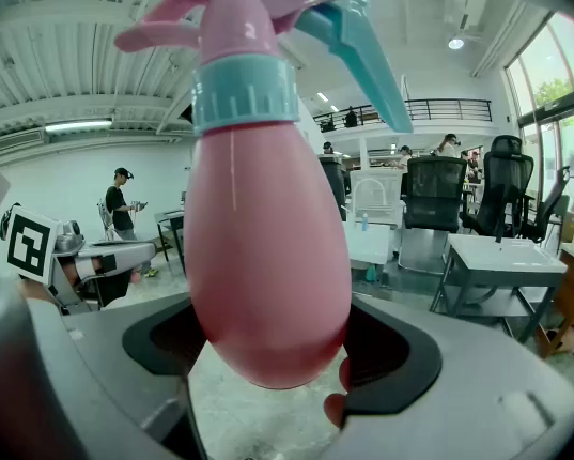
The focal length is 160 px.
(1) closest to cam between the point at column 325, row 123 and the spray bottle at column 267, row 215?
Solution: The spray bottle at column 267, row 215.
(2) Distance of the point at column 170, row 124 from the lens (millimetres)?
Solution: 2687 millimetres.
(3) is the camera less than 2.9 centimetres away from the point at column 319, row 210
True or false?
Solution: False.
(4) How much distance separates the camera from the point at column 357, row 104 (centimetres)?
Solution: 500.1 centimetres.
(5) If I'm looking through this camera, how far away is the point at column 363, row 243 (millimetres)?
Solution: 858 millimetres.
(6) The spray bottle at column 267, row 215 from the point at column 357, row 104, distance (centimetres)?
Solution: 749.2 centimetres.
